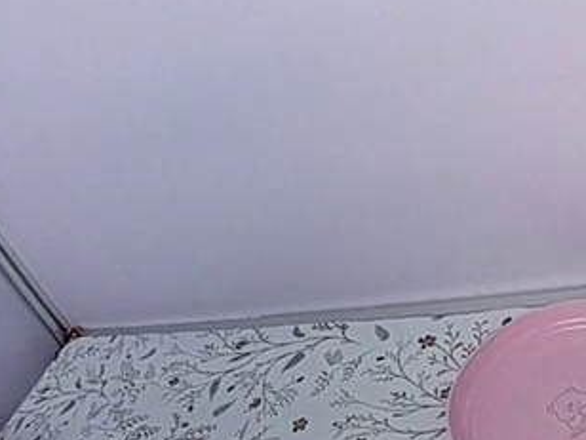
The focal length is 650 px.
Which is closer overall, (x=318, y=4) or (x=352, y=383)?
(x=318, y=4)

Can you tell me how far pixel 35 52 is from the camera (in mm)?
682

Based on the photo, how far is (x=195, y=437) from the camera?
64.6cm

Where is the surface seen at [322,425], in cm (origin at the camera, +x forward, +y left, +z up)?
(58.0, -2.6, -19.0)

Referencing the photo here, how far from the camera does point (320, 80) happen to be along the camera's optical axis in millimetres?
569

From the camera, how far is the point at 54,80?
699 millimetres

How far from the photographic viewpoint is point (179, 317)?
34.40 inches

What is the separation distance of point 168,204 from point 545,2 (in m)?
0.470

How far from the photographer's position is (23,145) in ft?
2.590

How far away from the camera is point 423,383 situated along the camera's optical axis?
563 mm

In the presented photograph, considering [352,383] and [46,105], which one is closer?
[352,383]

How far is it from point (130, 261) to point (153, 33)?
0.340 metres

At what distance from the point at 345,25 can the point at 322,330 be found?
0.331 m

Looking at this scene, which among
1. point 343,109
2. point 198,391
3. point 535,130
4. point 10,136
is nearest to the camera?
point 535,130

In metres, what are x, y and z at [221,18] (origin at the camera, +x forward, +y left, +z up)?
(0.569, 0.066, 0.183)

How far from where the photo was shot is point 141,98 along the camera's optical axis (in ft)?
2.172

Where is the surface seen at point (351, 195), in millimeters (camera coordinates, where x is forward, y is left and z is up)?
(632, -57, 24)

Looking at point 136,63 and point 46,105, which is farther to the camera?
point 46,105

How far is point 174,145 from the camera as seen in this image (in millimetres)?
683

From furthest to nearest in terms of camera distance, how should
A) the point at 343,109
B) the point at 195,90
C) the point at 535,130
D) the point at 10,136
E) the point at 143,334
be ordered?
the point at 143,334 → the point at 10,136 → the point at 195,90 → the point at 343,109 → the point at 535,130

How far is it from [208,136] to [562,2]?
0.368 meters

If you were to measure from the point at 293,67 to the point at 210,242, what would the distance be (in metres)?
0.264

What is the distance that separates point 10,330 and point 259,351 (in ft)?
1.590
